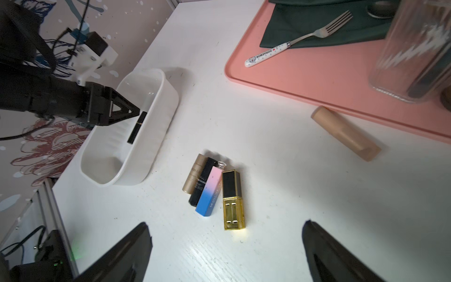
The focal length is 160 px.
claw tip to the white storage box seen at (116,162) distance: 396 mm.
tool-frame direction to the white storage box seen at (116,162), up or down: Down.
